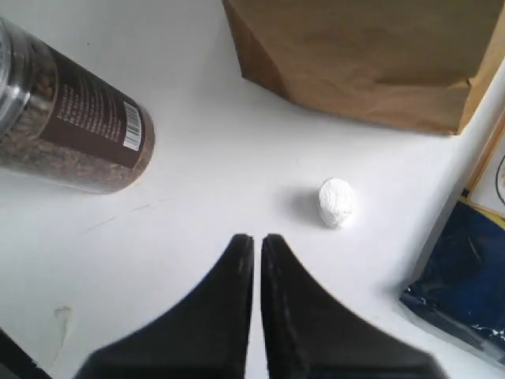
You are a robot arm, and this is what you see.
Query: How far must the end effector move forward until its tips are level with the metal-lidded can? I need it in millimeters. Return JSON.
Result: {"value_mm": 103}
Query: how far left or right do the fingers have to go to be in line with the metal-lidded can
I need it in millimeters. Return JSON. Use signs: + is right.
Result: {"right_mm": -96}
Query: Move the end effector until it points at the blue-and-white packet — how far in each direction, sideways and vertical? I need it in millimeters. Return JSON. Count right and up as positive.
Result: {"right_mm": 98, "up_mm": -47}
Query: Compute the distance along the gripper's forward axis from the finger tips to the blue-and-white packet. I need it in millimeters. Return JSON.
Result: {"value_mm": 56}
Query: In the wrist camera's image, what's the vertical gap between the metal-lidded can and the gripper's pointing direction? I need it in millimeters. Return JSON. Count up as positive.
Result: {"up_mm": 25}
